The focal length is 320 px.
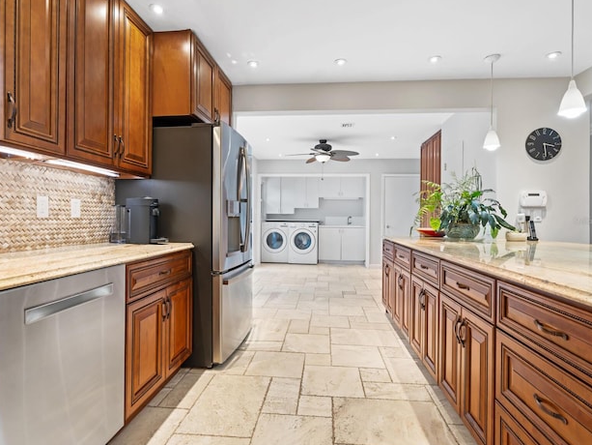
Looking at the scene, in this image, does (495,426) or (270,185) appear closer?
(495,426)

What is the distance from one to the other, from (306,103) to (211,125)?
1.35 metres

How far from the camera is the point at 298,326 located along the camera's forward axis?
10.5ft

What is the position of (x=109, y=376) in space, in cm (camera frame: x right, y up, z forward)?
(-81, -67, 141)

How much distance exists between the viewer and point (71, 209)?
2.02m

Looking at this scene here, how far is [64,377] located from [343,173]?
21.9 feet

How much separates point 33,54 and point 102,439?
5.51 ft

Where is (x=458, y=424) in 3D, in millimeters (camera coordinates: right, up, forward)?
(853, -1058, 1668)

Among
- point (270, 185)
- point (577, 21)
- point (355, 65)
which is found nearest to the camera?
point (577, 21)

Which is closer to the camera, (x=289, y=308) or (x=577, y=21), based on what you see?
(x=577, y=21)

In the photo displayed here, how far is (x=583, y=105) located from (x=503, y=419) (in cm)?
198

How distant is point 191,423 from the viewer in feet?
5.54

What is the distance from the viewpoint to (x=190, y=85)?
237 cm

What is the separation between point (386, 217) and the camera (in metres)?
7.25

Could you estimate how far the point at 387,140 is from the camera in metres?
5.56

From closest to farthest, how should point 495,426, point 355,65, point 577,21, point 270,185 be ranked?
point 495,426 → point 577,21 → point 355,65 → point 270,185

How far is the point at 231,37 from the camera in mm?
2459

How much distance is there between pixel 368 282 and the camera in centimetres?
547

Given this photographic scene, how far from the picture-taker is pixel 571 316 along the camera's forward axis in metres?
0.85

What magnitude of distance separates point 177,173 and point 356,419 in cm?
194

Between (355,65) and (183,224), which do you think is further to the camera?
(355,65)

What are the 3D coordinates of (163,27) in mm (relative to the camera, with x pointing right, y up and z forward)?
(-966, 1423, 2340)

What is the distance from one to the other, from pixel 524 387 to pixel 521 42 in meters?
2.57
